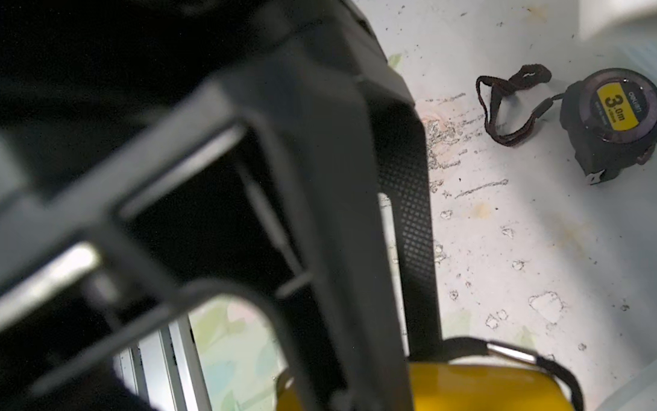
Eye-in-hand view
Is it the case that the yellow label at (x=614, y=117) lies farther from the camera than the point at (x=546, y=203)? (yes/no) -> no
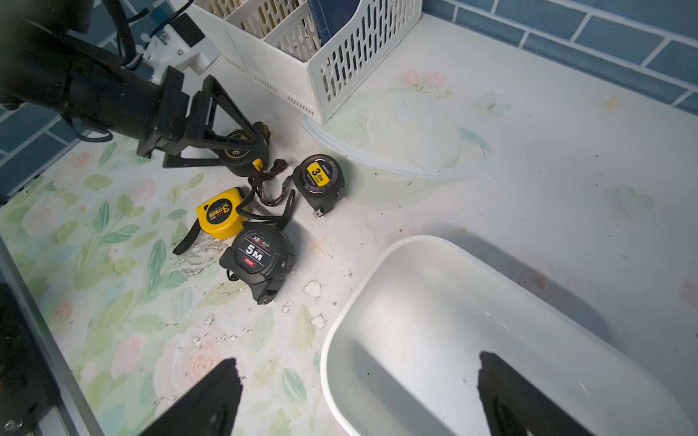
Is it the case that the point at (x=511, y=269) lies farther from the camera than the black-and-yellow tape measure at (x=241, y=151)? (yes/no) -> no
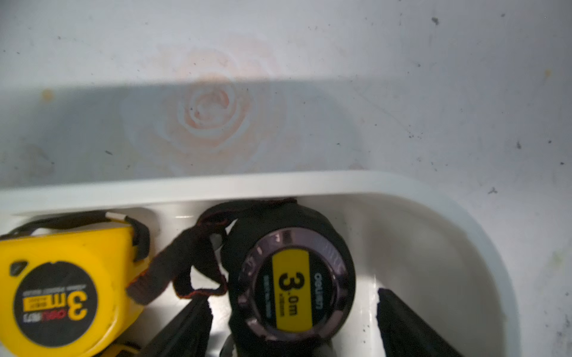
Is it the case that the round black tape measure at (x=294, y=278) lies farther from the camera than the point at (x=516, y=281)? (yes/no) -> no
